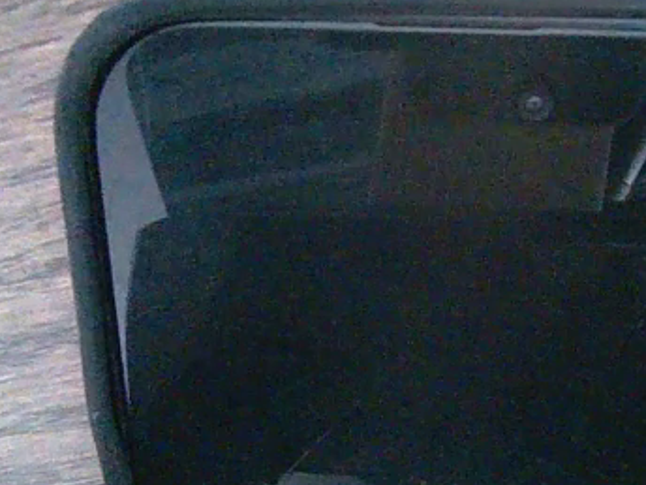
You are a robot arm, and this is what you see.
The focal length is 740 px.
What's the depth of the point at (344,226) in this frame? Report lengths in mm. ~75 millimeters
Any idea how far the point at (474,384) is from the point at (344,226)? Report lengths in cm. ~2.2 centimeters
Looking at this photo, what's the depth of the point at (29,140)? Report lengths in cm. ~8.7 centimeters
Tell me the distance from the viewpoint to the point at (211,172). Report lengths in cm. ~7.5 centimeters
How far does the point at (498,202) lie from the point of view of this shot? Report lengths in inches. ~2.8 inches
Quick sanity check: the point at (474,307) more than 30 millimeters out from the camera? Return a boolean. true
